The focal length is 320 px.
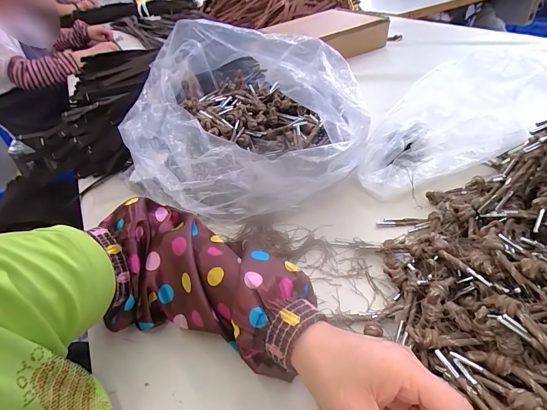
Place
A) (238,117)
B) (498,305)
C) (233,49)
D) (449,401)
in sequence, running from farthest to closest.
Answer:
(233,49), (238,117), (498,305), (449,401)

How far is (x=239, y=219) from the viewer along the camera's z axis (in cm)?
42.6

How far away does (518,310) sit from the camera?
25.1 cm

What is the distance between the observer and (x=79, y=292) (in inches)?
10.26

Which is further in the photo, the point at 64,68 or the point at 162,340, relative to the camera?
the point at 64,68

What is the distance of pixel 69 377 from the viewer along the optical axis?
24.6cm

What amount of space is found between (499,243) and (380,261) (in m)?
0.127

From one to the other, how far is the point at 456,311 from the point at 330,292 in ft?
0.409

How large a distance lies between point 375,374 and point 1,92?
1.667 meters

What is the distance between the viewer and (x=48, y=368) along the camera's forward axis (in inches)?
9.17

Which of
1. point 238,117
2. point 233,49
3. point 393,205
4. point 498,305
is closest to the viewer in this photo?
point 498,305

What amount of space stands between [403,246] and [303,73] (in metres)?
0.332

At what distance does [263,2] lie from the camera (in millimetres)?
1631

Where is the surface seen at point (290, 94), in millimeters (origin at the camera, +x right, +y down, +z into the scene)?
(29, -185, 533)

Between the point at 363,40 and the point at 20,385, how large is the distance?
3.561 ft

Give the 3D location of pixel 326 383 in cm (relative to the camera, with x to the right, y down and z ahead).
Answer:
(3.5, 11.9, 21.4)

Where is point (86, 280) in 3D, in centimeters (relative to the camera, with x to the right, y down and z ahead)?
(-15.6, 6.3, 26.7)

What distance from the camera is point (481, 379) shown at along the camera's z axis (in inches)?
9.58

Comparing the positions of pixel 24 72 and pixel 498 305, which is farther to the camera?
pixel 24 72

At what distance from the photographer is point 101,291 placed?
0.901ft

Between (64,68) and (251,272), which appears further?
(64,68)

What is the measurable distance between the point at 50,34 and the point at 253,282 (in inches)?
75.58

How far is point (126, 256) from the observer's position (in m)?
0.311
